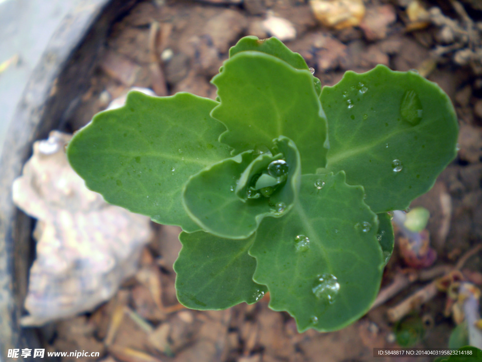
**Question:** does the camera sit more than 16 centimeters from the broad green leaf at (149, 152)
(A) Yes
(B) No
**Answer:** B

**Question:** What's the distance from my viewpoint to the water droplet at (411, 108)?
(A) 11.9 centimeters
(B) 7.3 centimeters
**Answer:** B

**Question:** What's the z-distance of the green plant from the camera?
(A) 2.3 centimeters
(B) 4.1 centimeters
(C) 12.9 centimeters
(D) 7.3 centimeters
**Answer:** D

